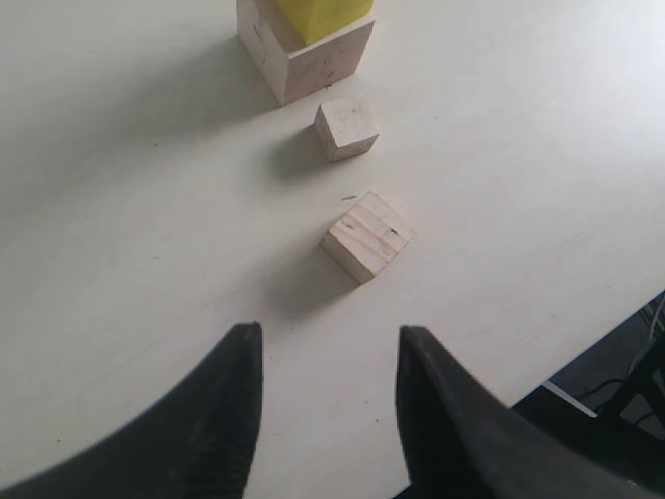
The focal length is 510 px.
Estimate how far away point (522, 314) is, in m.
0.438
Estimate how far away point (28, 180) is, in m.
0.401
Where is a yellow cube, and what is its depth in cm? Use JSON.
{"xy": [315, 20], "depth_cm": 35.9}
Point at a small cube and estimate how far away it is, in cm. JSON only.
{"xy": [370, 234], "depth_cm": 38.2}
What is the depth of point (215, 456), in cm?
7.7
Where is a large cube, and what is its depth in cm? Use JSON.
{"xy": [296, 70], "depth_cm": 39.8}
